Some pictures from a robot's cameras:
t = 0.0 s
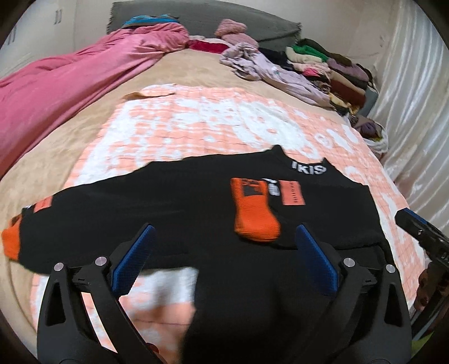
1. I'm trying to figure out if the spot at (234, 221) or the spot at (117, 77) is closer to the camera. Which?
spot at (234, 221)
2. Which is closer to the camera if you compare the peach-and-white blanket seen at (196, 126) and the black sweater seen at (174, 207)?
black sweater
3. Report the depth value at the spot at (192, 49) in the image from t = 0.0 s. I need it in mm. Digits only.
1192
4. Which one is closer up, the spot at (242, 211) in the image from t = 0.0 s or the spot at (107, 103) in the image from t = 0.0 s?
spot at (242, 211) in the image from t = 0.0 s
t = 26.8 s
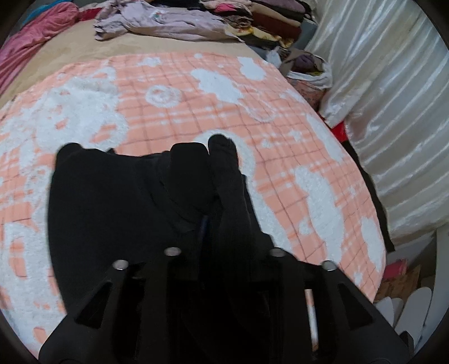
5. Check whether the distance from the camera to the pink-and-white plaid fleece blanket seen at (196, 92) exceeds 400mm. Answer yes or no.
No.
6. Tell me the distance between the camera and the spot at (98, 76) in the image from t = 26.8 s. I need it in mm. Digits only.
246
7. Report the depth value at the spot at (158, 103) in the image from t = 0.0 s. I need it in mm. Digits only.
399
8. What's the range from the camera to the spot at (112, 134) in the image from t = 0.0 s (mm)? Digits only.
286
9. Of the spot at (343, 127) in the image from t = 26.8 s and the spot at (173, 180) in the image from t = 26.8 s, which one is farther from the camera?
spot at (343, 127) in the image from t = 26.8 s
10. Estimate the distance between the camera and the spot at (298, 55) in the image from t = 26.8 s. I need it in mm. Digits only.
1008
